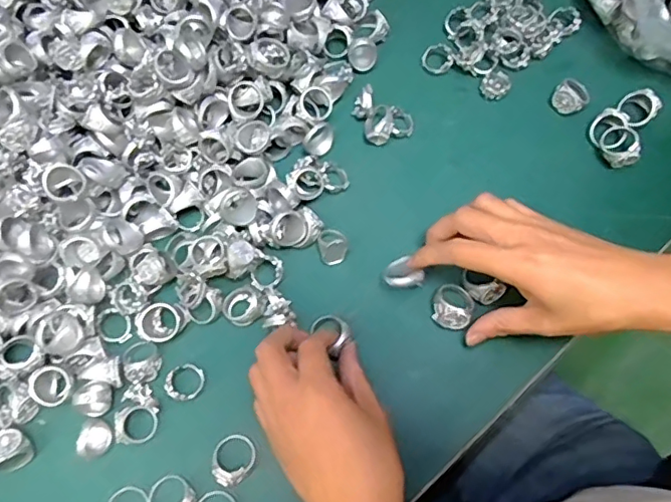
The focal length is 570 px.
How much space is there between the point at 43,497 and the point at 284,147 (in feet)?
0.939

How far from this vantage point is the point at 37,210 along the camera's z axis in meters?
0.373

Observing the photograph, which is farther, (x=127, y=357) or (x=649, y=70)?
(x=649, y=70)

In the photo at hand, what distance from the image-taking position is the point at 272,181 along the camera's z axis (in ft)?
1.337

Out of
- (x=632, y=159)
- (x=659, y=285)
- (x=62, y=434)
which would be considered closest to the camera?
(x=659, y=285)

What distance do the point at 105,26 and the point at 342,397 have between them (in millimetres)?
306

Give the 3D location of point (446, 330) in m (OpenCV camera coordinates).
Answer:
(0.075, 0.054, 0.382)

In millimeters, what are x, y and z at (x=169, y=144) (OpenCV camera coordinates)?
(-120, -77, 408)

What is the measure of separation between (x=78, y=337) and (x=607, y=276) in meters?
0.323

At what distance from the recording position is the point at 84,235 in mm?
373

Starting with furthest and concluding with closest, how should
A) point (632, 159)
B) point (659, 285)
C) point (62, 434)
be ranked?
point (632, 159)
point (62, 434)
point (659, 285)

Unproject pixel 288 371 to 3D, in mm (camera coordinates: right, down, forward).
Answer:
(-27, 70, 325)

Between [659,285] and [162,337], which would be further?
[162,337]

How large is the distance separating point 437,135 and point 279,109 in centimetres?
12.4

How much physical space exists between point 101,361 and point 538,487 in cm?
34.8

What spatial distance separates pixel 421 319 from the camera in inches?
15.29

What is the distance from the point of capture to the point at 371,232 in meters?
0.410

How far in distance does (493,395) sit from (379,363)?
0.077m

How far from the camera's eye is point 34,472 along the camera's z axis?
35.8 cm

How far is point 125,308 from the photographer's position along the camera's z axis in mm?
383

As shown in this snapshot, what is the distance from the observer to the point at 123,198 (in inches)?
15.97

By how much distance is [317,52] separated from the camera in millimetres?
447

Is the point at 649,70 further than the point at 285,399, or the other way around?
the point at 649,70
